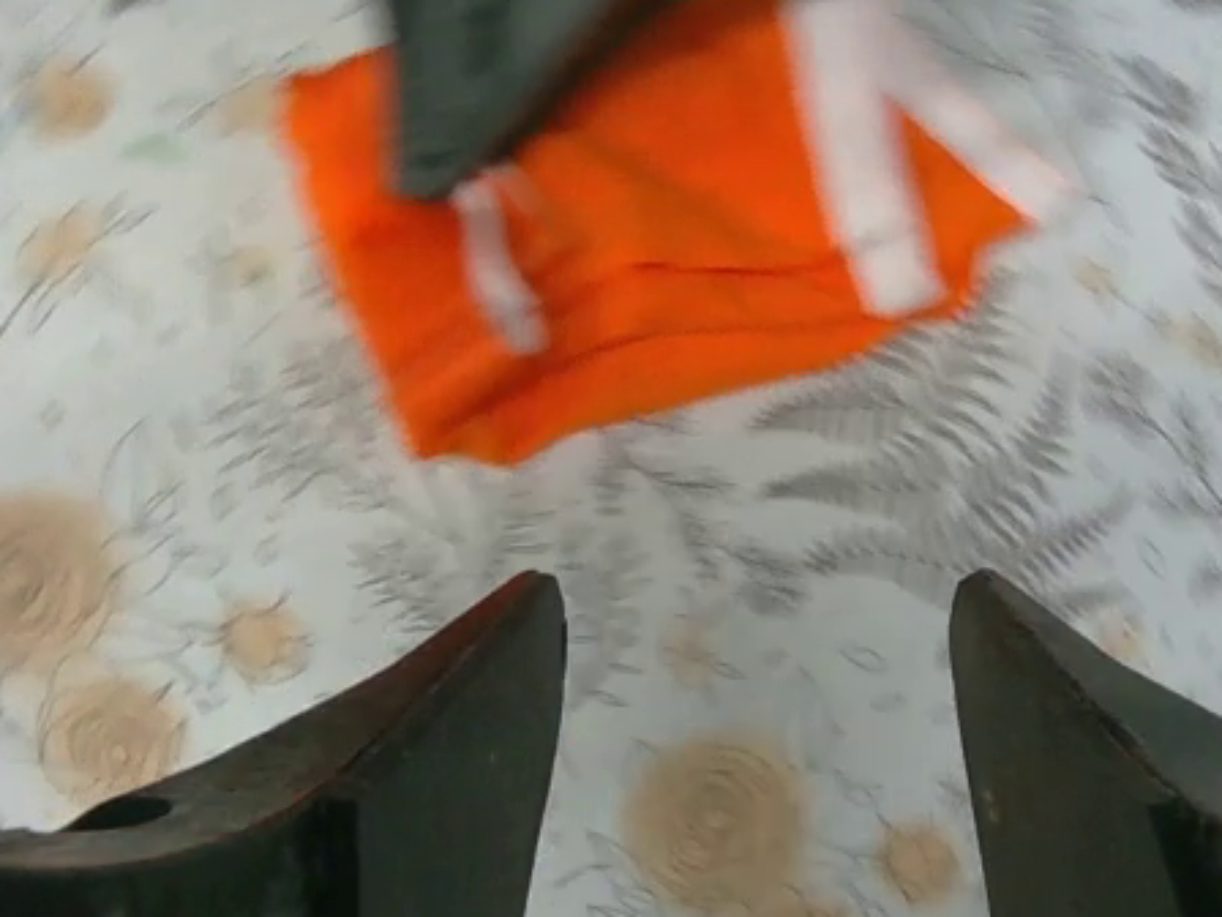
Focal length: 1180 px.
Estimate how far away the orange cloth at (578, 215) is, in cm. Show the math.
Physical span ≈ 12.2 cm
Edges: (339, 289), (808, 145)
Span in the image = √((808 - 339)² + (289 - 145)²) = 491 px
Depth = focal length · physical span / span in the image = 1180 · 12.2 / 491 = 29.3 cm
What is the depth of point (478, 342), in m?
0.273
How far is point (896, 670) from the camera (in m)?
0.311
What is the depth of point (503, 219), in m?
0.278
